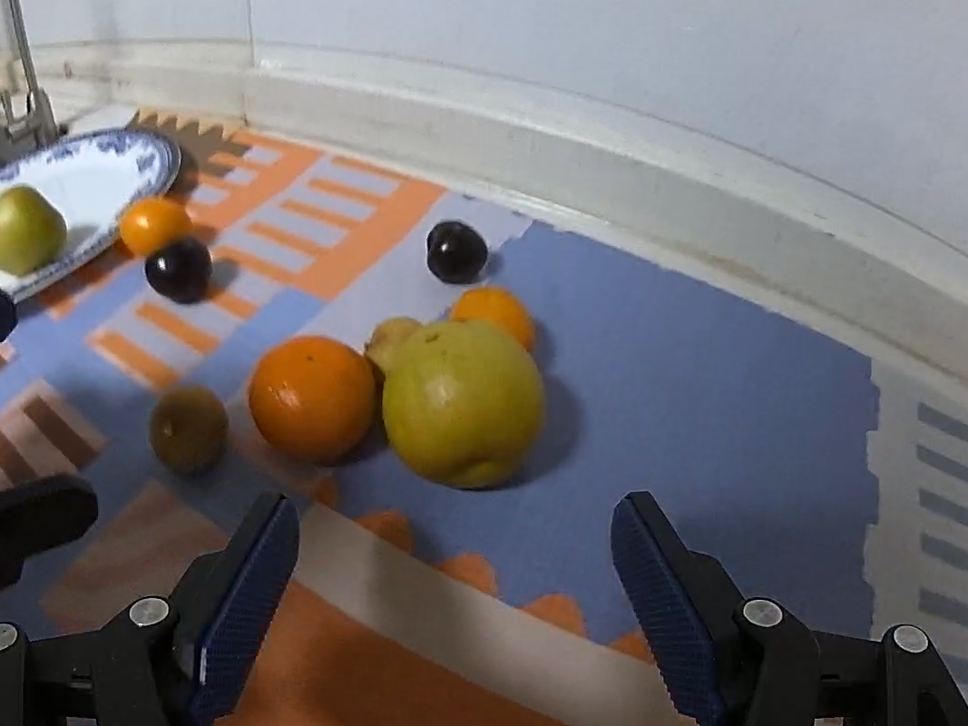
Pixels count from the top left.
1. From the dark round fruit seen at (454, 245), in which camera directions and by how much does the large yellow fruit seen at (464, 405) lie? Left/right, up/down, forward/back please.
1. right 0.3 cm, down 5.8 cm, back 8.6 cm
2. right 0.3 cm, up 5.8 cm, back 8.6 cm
1
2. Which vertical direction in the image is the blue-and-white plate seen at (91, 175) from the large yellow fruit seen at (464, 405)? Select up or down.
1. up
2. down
1
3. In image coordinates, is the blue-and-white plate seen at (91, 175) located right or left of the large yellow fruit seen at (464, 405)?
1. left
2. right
1
